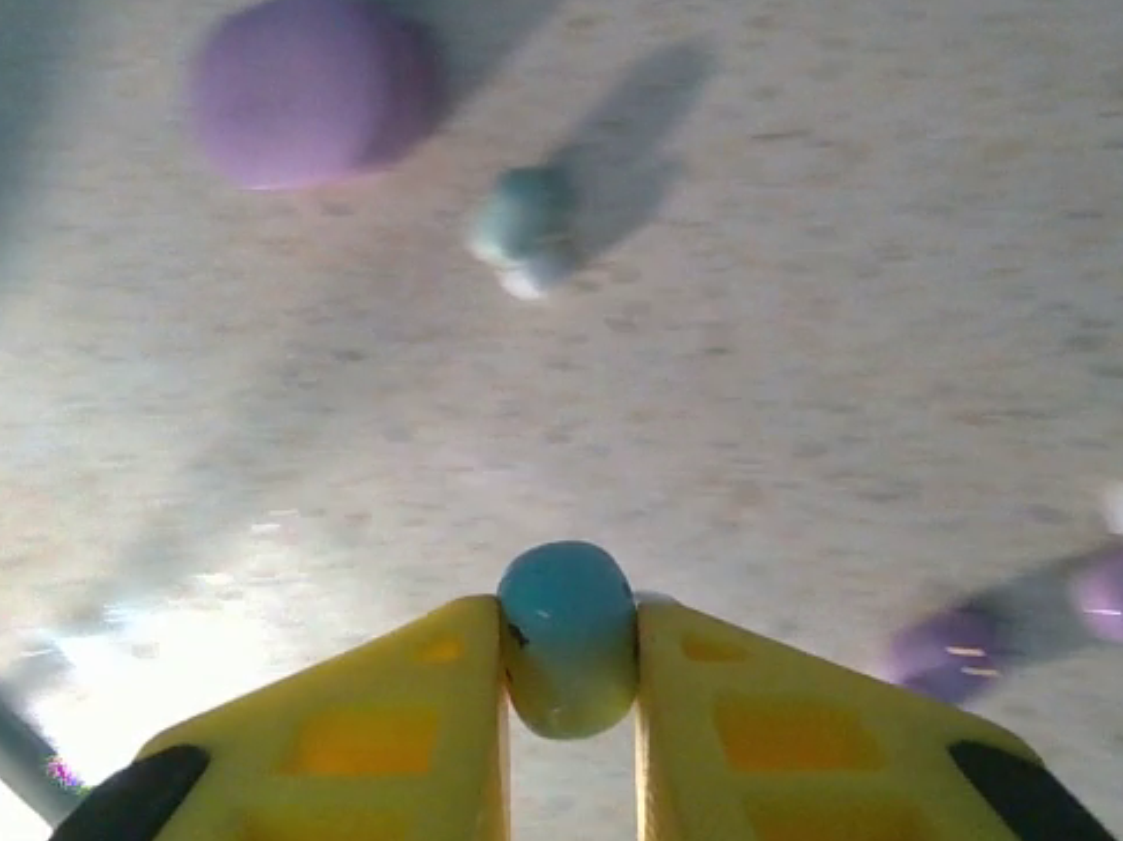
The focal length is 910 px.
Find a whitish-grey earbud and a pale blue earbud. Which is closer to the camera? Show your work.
Whitish-grey earbud: at (523, 229), depth ≈ 18.6 cm
Pale blue earbud: at (571, 611), depth ≈ 8.3 cm
Comparison: 8.3 < 18.6
Answer: pale blue earbud
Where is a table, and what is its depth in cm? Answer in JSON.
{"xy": [927, 98], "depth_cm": 15.6}
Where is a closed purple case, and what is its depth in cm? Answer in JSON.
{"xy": [308, 88], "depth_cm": 18.9}
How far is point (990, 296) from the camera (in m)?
0.155
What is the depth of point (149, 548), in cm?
28.1
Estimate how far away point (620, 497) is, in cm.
19.6
